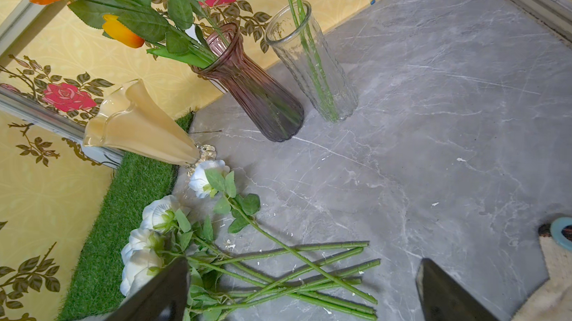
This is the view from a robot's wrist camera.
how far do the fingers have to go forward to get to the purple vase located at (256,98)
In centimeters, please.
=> Around 33.8 centimeters forward.
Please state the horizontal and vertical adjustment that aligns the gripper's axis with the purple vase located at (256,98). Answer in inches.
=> It's 3.0 inches to the left and 1.7 inches down.
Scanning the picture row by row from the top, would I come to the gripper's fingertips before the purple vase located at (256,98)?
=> No.
